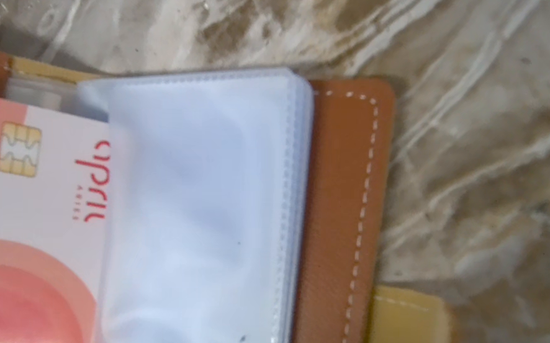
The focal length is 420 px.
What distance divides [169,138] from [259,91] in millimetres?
23

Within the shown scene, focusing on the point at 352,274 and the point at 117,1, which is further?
the point at 117,1

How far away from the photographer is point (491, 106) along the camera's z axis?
0.093 meters

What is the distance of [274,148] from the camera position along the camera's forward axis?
92 millimetres

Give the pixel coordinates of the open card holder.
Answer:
(337, 232)

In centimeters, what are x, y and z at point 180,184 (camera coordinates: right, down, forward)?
(-2.2, 0.3, 9.5)

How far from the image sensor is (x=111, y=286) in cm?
9.6

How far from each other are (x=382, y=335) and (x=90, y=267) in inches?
2.80

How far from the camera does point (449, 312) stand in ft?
0.283

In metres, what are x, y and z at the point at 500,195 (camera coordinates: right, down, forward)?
(0.046, 0.005, 0.089)

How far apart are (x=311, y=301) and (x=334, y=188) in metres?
0.024

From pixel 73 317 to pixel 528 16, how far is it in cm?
12.0

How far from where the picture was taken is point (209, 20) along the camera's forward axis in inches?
4.53

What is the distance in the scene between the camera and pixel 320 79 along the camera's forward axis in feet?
0.328

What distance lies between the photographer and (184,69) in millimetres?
115

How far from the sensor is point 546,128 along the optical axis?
0.089m

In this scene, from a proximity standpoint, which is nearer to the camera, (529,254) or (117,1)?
(529,254)

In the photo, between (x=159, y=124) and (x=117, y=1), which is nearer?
(x=159, y=124)
